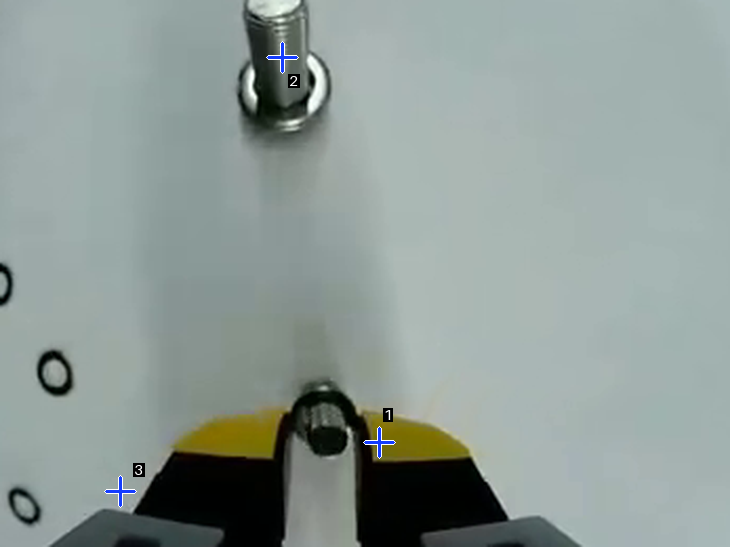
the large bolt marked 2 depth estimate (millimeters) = 122
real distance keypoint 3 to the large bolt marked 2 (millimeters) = 170
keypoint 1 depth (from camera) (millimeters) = 95
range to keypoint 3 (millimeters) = 143
